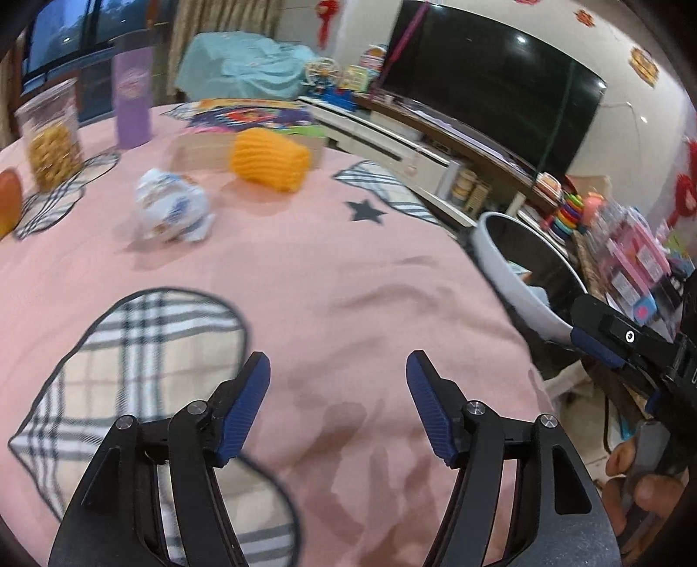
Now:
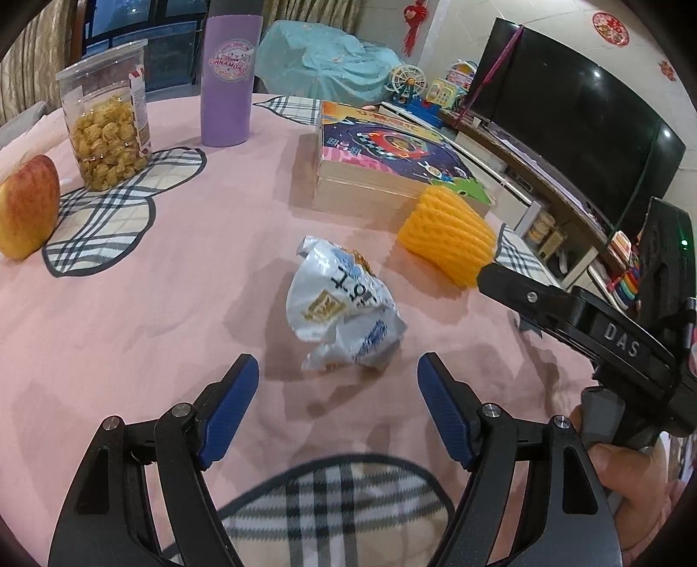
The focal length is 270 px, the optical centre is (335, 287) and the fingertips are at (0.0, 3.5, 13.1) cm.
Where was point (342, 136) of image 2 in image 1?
[205, 119]
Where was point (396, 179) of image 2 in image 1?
[234, 136]
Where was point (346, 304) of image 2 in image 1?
[160, 192]
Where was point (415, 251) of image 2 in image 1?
[247, 177]
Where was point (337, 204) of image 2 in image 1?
[197, 163]
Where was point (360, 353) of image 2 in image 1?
[169, 217]
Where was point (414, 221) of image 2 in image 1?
[234, 153]
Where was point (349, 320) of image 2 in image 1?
[161, 199]
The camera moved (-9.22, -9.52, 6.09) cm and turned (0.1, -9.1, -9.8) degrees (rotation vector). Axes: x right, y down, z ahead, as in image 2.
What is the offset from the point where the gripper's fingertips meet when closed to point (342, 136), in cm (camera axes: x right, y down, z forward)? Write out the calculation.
Match in image 1: (205, 119)
Lens distortion: too large to triangulate
Depth by eye ~ 22.6 cm
Right of the camera ~ 0.6 cm
Down from the camera ~ -14.2 cm
Offset = (right, down, depth) - fingertips = (0.6, -14.2, 22.6) - (0.0, 3.5, 13.1) = (0.6, -17.7, 9.5) cm
Between the fingers? no
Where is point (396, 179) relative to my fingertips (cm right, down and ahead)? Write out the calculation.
Match in image 1: (234, 136)
Lens distortion: too large to triangulate
Depth by eye ~ 20.6 cm
Right of the camera ~ 5.0 cm
Down from the camera ~ -8.8 cm
Offset = (right, down, depth) - fingertips = (5.0, -8.8, 20.6) - (0.0, 3.5, 13.1) = (5.0, -12.3, 7.5) cm
Between the fingers? no
